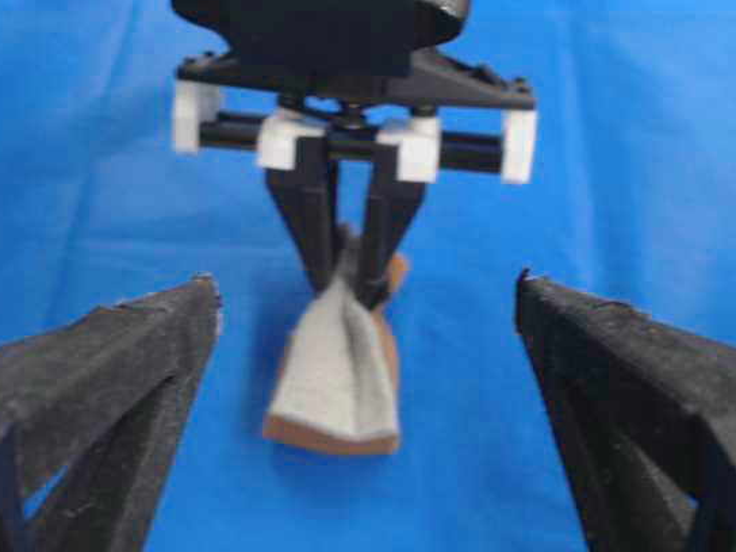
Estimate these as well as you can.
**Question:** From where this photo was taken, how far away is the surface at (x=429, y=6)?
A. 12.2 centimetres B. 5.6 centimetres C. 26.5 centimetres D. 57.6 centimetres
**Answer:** C. 26.5 centimetres

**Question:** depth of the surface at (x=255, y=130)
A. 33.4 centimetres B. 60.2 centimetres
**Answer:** A. 33.4 centimetres

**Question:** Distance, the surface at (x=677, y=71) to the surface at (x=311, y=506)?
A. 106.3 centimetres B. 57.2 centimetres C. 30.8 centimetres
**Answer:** C. 30.8 centimetres

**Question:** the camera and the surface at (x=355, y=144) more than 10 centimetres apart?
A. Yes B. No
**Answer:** A. Yes

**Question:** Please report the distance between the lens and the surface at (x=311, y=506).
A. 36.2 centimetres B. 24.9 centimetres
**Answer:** A. 36.2 centimetres

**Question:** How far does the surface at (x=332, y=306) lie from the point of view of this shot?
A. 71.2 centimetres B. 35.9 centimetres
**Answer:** B. 35.9 centimetres

